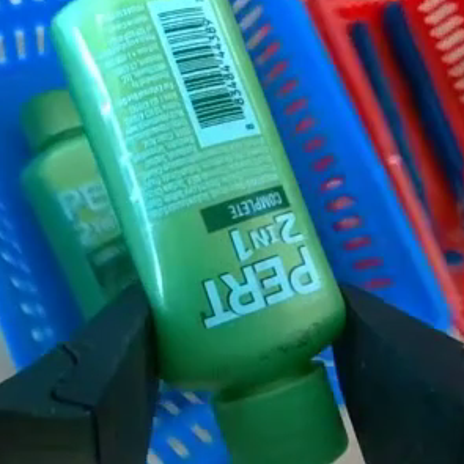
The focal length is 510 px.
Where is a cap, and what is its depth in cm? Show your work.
Location: (282, 430)
Endpoints: (226, 446), (338, 407)
Apparent span = sqrt((338 - 226)^2 + (446 - 407)^2) = 119 px
Actual span: about 2.0 cm
Distance = focal length * actual span / apparent span = 510 * 2.0 / 119 = 8.6 cm
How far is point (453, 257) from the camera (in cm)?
21.1
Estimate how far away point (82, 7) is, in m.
0.095
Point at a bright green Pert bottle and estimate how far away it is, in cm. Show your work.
Location: (194, 162)
Endpoints: (131, 252), (301, 197)
Apparent span = sqrt((301 - 131)^2 + (252 - 197)^2) = 179 px
Actual span: about 3.2 cm
Distance = focal length * actual span / apparent span = 510 * 3.2 / 179 = 9.1 cm
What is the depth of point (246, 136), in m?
0.092
